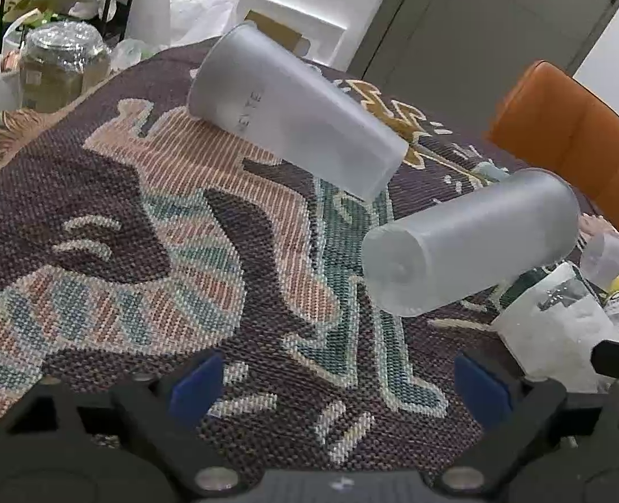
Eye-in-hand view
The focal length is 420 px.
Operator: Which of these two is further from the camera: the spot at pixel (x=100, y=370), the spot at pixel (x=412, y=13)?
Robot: the spot at pixel (x=412, y=13)
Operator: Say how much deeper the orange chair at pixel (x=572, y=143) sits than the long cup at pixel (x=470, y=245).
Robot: 54.3cm
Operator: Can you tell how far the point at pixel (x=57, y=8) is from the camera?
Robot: 133.5cm
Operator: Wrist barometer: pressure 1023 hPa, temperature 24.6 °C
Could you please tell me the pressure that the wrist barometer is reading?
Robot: The wrist barometer is reading a pressure of 1023 hPa.
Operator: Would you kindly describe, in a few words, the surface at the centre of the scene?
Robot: A dark, patterned woven cloth
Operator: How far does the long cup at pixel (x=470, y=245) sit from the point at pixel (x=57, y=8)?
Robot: 191.8cm
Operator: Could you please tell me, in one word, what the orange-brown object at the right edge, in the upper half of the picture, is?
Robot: Chair
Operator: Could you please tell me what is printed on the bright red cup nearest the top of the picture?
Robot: That cup is frosted and translucent, not red.
